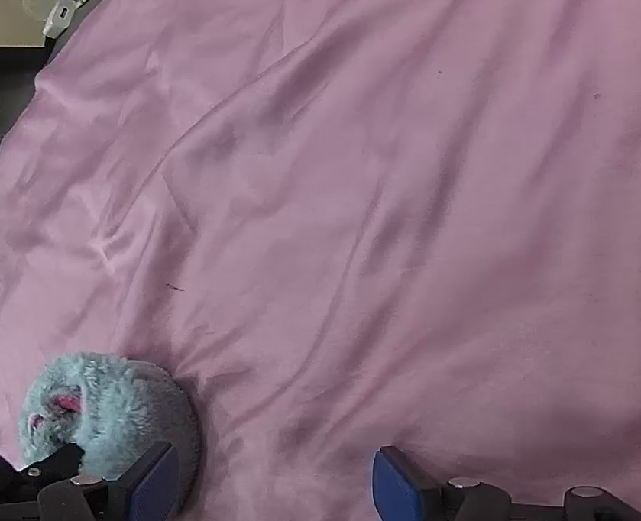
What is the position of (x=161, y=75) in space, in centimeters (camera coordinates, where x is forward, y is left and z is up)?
(29.4, 8.5, 10.3)

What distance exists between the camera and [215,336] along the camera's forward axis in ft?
0.743

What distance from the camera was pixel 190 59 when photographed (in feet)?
0.905

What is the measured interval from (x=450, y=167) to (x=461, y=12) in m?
0.053

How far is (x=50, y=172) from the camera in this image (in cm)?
37.1

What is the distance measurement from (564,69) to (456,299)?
0.070 metres

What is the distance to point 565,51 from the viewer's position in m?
0.139

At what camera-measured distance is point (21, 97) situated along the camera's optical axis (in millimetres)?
585

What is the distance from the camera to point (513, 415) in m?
0.133

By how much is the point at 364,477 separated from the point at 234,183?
12.8 cm

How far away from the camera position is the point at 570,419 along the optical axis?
12.2cm

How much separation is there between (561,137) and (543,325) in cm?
4.8

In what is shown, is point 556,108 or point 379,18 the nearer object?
point 556,108

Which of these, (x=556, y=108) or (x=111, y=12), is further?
(x=111, y=12)

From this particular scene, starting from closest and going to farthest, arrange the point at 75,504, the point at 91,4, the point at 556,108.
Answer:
1. the point at 75,504
2. the point at 556,108
3. the point at 91,4

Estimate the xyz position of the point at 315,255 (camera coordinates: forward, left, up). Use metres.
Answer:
(0.196, 0.002, 0.002)

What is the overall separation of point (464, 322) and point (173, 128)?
0.614ft

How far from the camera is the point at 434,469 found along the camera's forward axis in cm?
14.5

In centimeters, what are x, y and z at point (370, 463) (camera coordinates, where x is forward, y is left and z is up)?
(16.1, -1.6, -5.9)

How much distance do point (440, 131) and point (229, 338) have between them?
11.3cm

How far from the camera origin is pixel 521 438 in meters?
0.129

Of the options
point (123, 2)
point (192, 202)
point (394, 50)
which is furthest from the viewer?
point (123, 2)

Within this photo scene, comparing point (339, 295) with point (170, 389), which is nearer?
point (339, 295)
